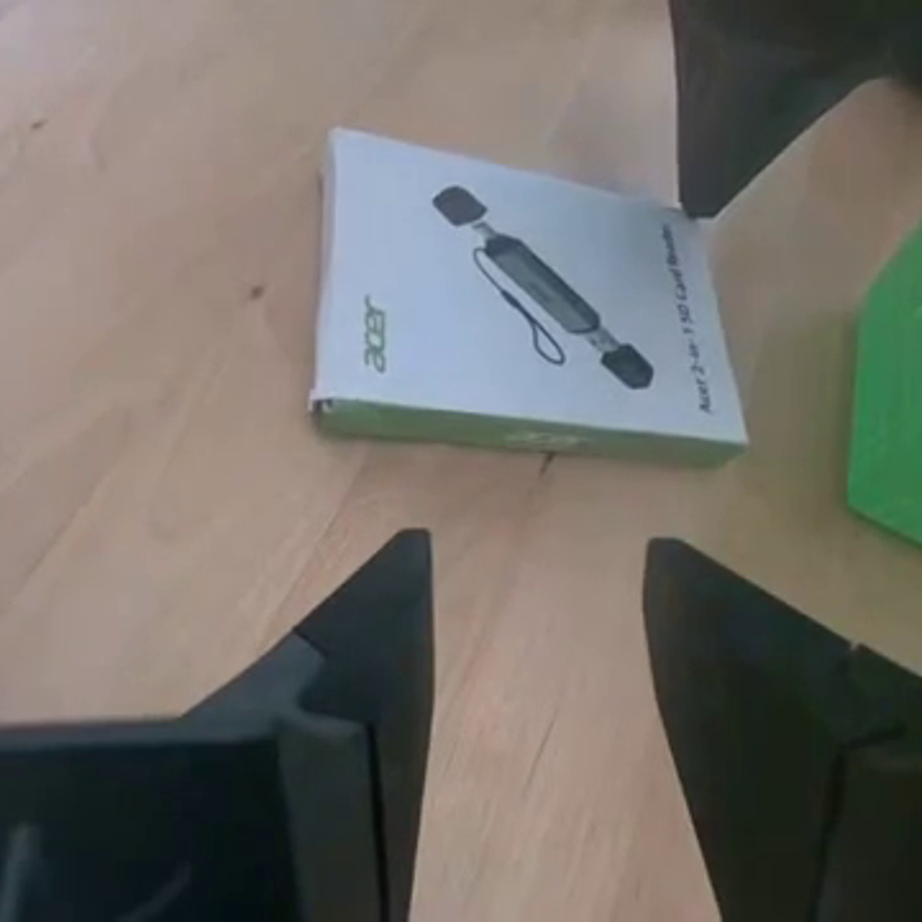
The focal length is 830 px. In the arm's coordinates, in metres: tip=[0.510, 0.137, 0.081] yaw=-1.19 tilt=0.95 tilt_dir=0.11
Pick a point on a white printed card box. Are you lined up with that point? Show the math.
White printed card box: pixel (518, 293)
Going straight down, the gripper lands at: (389, 728)
Offset right in the picture ≈ 0.022 m
Offset up in the picture ≈ 0.110 m
Picture right, in the arm's axes = (cos(yaw), sin(yaw)) = (cos(-1.19), sin(-1.19)) = (0.372, -0.928)
Picture up, in the arm's axes = (-sin(yaw), cos(yaw)) = (0.928, 0.372)
Move = offset right · picture right + offset up · picture up = 0.022 · (0.372, -0.928) + 0.110 · (0.928, 0.372) = (0.110, 0.021) m
Goal = tip + move = (0.510, 0.137) + (0.110, 0.021) = (0.620, 0.158) m
Length of the move = √(0.110² + 0.021²) = 0.112 m
Lined up (within 0.02 m)? 0.112 ≥ 0.02, so no
